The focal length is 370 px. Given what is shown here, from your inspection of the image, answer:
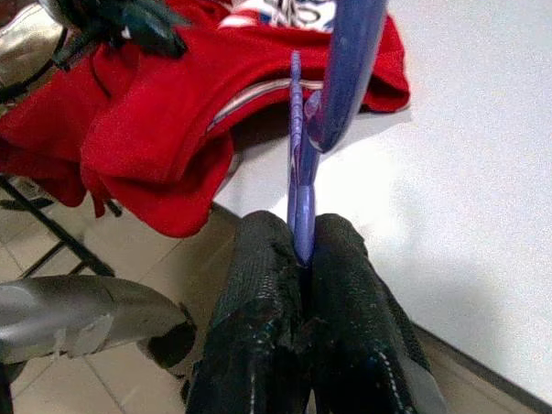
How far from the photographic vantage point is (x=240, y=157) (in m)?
0.308

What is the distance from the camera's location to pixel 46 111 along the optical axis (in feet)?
1.113

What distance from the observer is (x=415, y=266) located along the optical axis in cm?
22.4

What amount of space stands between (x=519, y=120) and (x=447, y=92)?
6.0 cm

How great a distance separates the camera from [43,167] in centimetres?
36.4

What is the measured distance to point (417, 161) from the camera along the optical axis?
0.898ft

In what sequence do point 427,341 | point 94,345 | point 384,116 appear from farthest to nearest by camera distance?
point 94,345 → point 384,116 → point 427,341

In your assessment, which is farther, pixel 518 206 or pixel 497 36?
pixel 497 36

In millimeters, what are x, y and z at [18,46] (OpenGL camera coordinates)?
(-265, 166, -378)

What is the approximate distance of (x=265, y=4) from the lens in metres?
0.301

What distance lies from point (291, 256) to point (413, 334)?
26 millimetres

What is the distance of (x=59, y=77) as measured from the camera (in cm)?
34.3

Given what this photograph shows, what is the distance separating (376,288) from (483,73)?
328 millimetres

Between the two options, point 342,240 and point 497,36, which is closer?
point 342,240

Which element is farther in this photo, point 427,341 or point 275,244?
point 427,341

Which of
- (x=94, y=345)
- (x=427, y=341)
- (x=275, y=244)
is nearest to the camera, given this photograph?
(x=275, y=244)

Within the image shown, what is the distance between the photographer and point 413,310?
209 mm

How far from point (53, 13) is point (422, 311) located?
1.055ft

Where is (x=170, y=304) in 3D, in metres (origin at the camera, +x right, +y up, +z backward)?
(-0.177, -0.165, -0.625)

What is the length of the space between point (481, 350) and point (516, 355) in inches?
0.60

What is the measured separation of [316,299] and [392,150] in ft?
0.786

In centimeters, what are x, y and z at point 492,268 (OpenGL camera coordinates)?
(12.4, -3.5, -21.3)

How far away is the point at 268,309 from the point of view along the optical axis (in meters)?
0.059
